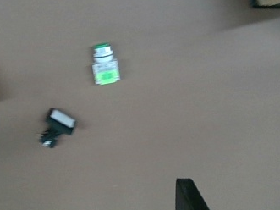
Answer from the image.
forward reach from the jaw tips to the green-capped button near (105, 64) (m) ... 0.370
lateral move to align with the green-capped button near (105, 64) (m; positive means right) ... 0.016
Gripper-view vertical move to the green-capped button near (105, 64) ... up
